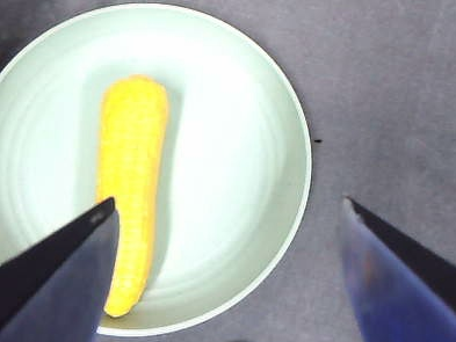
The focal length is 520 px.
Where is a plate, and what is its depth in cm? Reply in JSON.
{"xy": [233, 169], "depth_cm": 33.4}
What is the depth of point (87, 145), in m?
0.330
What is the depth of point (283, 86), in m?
0.335
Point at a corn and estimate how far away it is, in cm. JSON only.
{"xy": [135, 182], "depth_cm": 29.0}
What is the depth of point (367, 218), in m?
0.117
